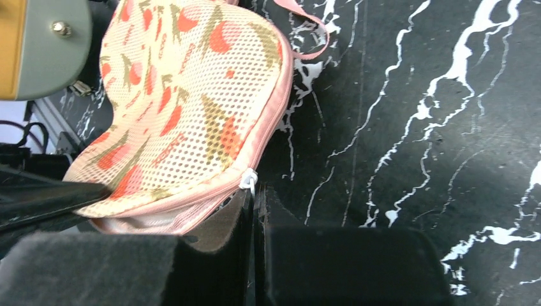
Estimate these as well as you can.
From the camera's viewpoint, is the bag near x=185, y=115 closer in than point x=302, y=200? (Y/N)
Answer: Y.
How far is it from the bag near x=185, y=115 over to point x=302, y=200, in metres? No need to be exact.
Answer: Around 0.11 metres.
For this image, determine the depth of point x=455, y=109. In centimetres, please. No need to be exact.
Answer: Around 16 centimetres.
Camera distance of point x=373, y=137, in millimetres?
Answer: Around 190 millimetres.
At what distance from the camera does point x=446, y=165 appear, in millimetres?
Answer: Around 164 millimetres.
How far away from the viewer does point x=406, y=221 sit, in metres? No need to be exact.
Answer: Around 0.18 metres.
